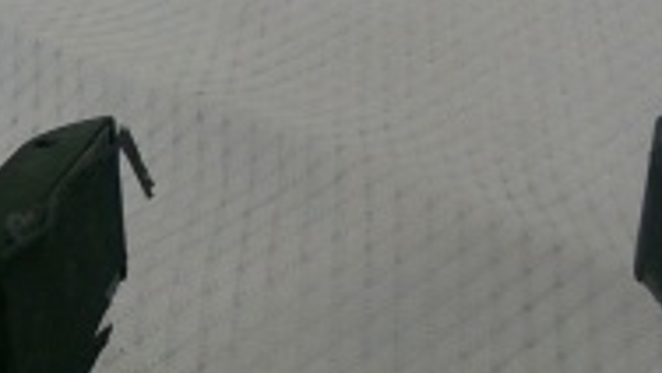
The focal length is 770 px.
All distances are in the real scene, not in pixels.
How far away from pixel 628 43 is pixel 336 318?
112 mm

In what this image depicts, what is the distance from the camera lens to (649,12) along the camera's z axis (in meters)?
0.21

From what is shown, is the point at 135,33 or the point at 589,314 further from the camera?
the point at 135,33

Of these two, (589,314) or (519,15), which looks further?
(519,15)

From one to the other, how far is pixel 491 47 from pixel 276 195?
7.4 centimetres

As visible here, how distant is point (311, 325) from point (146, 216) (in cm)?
4.7

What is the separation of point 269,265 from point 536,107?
0.267 ft

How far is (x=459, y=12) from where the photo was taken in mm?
217

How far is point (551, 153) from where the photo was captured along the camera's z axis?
0.634 feet

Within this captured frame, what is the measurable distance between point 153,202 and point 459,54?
0.09 metres

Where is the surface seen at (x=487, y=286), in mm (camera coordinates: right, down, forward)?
(35, 22, 176)

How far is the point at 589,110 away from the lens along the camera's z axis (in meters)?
0.20

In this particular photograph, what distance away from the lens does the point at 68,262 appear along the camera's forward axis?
0.08 meters

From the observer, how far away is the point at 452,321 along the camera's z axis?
0.17 meters

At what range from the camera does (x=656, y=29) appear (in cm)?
21.2

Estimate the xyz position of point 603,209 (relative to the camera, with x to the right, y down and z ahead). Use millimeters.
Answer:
(65, 5, 185)

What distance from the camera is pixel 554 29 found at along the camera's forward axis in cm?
21.2

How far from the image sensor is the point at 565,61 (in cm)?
20.7

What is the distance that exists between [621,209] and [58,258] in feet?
0.47

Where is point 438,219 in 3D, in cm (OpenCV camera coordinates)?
(2.6, 0.8, 18.5)
